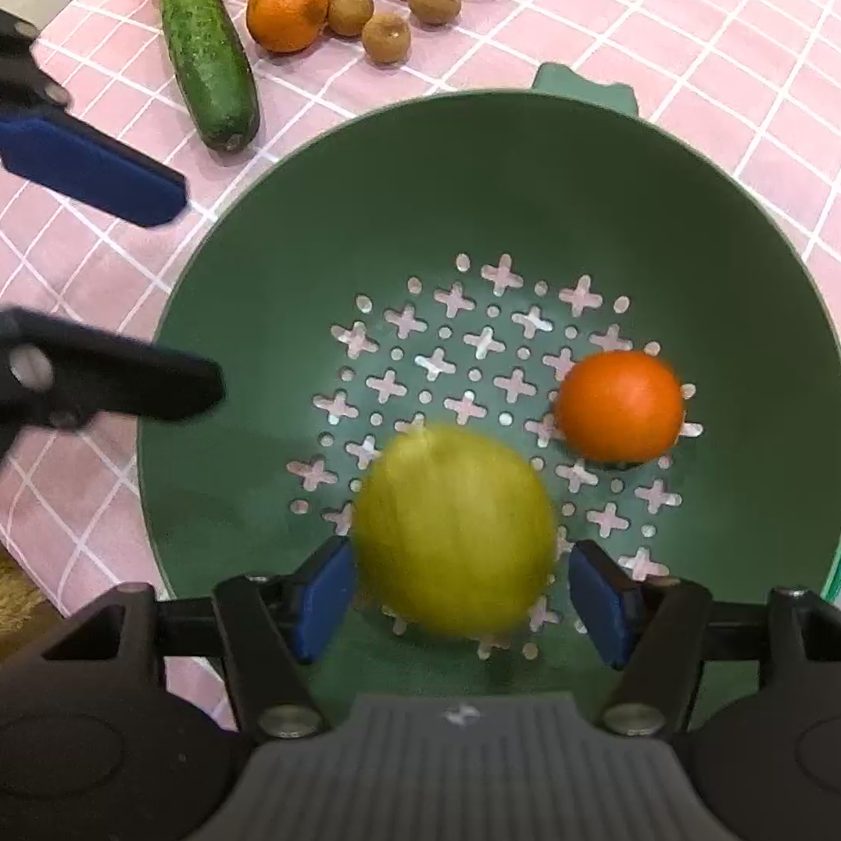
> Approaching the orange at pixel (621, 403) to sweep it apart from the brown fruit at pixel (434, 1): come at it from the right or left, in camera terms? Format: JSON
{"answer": "left"}
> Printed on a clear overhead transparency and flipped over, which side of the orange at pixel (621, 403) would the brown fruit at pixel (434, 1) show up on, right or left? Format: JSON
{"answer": "right"}
